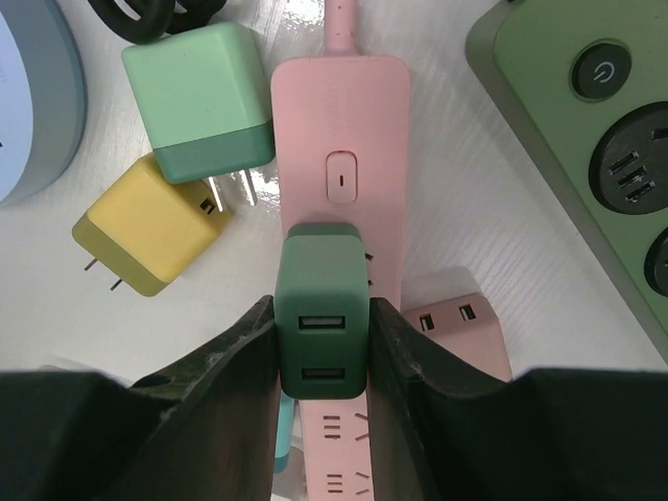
<question>Euclidean distance, fingertips → the yellow plug at pixel [149, 227] in inches? Tell me briefly.</question>
<answer>Estimated at 2.7 inches.</answer>
<question>Range to the teal plug at pixel [320, 297] in inches? Tell me briefly.</question>
<answer>Approximately 4.2 inches.</answer>
<question>Relative to my gripper, is the round blue socket hub at pixel [43, 89] on the left or the right? Tell me briefly.</question>
<answer>Going by the photo, left.</answer>
<question>Advance the TCP 3.1 inches along its approach direction: would it remain short of the round blue socket hub at pixel [43, 89]?</question>
<answer>No</answer>
